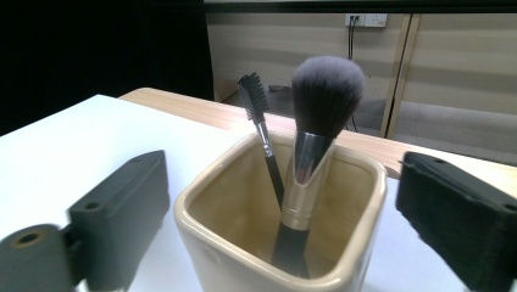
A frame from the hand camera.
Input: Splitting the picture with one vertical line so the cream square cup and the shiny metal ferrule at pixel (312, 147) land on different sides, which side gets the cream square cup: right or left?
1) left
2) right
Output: 1
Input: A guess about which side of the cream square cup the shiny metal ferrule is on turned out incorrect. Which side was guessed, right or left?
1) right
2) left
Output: 2
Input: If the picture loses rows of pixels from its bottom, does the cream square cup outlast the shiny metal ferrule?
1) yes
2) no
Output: 2
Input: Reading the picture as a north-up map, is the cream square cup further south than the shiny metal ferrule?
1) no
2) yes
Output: 2
